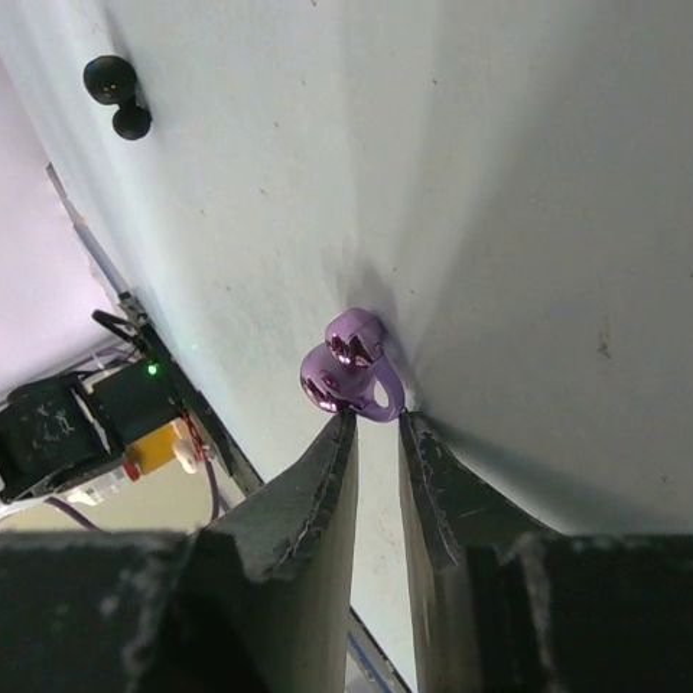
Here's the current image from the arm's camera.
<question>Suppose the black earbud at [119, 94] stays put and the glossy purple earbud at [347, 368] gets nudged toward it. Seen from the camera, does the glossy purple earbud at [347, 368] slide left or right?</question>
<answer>left</answer>
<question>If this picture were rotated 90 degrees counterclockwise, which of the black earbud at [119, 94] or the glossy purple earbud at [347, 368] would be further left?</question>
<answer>the black earbud</answer>
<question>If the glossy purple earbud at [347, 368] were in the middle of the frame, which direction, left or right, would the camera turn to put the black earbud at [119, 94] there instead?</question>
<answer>left</answer>
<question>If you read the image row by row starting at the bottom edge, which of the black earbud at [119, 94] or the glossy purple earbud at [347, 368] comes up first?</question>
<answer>the glossy purple earbud</answer>
